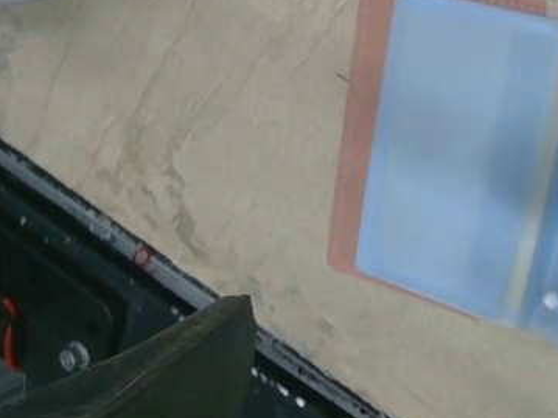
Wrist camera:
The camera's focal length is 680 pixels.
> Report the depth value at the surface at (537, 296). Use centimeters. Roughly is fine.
It's about 20 cm away.
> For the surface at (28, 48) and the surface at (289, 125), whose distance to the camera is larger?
The surface at (28, 48) is further.
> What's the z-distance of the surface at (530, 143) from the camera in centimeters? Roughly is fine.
Somewhere near 19 cm.
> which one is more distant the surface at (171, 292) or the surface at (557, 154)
The surface at (171, 292) is further.
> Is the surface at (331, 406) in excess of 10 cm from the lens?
yep
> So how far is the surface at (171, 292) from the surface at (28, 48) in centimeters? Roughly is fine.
It's about 12 cm.
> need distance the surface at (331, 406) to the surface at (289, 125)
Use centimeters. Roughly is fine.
Straight line: 11 cm.
